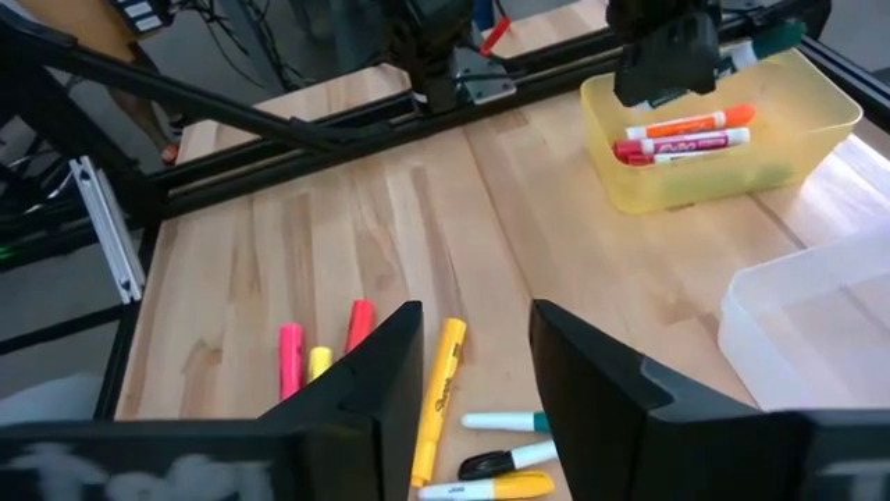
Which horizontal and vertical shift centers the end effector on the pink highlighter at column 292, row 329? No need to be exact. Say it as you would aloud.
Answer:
left fourteen centimetres and down fourteen centimetres
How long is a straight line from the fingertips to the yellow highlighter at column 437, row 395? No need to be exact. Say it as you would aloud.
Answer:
twenty-three centimetres
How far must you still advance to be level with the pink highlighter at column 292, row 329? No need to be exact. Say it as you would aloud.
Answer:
twenty-four centimetres
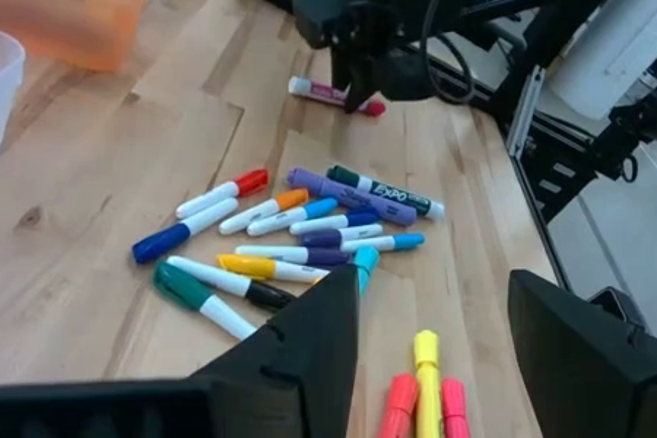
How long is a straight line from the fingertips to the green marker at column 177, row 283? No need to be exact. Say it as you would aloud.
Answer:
twenty-one centimetres
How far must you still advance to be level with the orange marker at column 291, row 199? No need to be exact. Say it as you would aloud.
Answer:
twenty-five centimetres
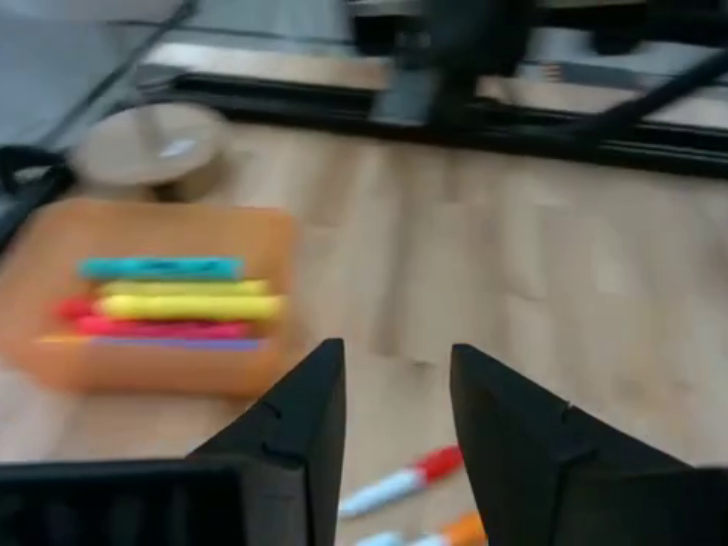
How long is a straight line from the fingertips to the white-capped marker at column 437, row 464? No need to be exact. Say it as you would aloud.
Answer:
twenty-one centimetres
